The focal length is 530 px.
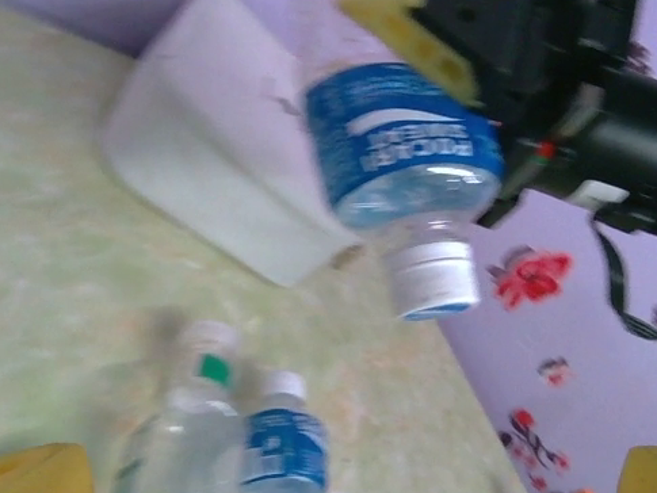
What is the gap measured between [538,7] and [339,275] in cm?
45.5

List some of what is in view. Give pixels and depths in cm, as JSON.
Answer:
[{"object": "blue-labelled bottle", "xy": [405, 144], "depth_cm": 17.3}]

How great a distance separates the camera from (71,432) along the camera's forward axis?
0.291 m

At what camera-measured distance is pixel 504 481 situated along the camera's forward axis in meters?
0.650

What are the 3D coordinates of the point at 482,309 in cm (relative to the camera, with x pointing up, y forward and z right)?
(-9.5, 78.9, 23.2)

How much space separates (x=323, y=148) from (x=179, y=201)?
0.277 meters

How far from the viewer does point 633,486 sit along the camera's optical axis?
0.277 ft

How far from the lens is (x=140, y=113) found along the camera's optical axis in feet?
1.335

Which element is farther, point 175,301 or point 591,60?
point 175,301

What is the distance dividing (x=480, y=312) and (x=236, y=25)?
0.517m

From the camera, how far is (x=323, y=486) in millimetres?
322

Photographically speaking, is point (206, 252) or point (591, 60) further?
point (206, 252)

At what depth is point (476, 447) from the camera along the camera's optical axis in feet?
2.113

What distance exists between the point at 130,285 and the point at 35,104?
0.157 m

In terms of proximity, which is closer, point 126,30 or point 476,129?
point 476,129

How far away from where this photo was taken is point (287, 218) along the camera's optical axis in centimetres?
45.2

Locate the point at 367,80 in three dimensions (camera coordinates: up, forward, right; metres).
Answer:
(0.056, 0.183, 0.014)

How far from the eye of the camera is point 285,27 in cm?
65.2
